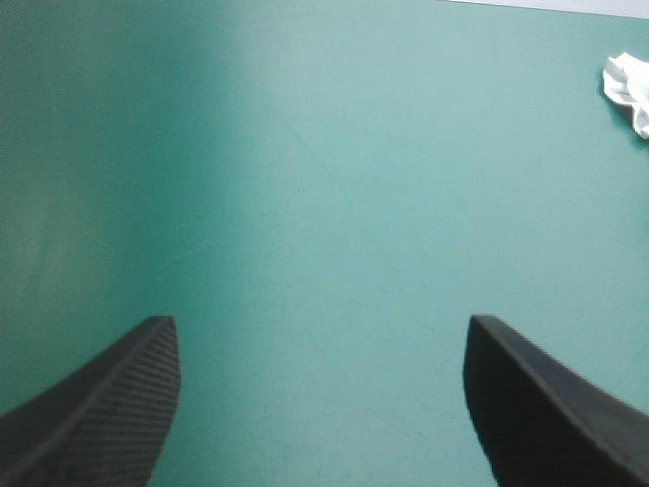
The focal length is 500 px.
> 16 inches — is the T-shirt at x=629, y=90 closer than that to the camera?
no
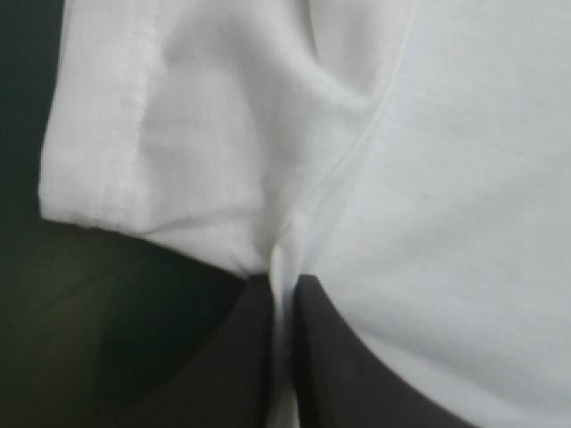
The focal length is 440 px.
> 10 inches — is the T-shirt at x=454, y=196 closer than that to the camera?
yes
